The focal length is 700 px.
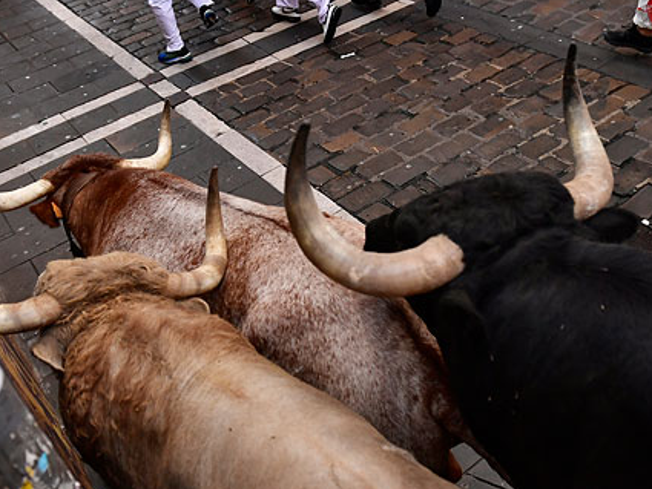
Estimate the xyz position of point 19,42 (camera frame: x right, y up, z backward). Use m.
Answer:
(-4.19, 2.77, -9.61)

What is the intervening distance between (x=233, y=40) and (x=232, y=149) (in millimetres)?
2562

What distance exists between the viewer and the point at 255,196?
5.97m

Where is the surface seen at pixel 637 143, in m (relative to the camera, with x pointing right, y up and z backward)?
(2.59, 0.84, -5.70)

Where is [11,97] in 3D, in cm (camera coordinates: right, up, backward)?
(-372, 175, -836)

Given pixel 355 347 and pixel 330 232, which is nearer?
pixel 330 232

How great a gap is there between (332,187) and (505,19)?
3.52m

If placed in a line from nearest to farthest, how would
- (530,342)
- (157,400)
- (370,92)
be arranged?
(530,342) → (157,400) → (370,92)

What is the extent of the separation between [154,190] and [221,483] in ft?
6.57

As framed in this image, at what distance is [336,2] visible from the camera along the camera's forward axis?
29.3 feet

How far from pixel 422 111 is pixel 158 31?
4.28 m

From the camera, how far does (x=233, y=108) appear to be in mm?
7269

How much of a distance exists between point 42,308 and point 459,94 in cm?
481

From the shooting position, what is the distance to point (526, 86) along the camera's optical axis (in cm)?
664

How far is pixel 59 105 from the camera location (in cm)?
801

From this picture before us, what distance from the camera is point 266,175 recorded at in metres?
6.23

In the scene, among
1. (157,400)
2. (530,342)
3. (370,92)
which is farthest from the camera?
(370,92)

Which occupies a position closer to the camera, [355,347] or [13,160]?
[355,347]

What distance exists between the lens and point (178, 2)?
9.85m

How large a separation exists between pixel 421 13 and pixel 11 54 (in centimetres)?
543

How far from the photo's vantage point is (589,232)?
8.04 ft

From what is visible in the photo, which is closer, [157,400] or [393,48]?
[157,400]

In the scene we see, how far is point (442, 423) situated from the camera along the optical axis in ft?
9.62
